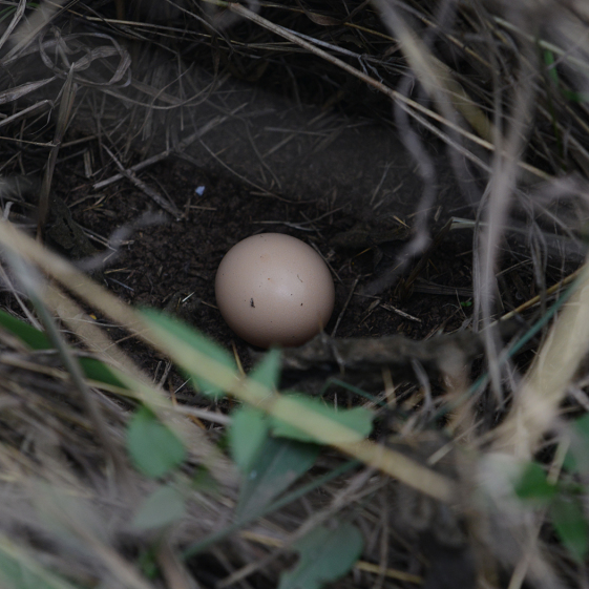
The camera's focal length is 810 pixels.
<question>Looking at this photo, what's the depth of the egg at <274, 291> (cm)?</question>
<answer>29.4</answer>
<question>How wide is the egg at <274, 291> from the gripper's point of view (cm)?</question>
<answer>4.2</answer>
